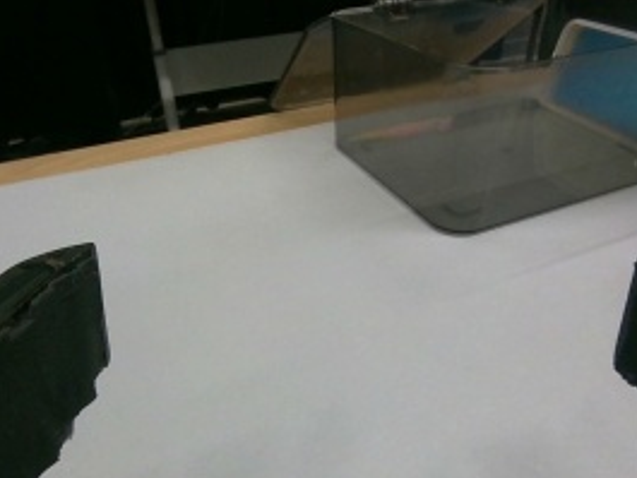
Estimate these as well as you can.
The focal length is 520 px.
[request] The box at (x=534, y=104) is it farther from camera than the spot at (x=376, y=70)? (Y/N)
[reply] N
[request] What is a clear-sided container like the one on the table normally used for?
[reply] It is normally used for holding or storing things.
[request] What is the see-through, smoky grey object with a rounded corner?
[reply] It looks like a tinted plastic bin or box.
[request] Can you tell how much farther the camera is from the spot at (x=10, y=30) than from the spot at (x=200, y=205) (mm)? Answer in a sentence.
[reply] The spot at (x=10, y=30) sits 1136 millimeters further back.
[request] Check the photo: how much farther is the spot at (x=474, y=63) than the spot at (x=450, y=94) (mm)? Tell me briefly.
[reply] 185 millimeters.
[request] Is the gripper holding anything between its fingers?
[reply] No, there is nothing between the gripper's dark fingers.
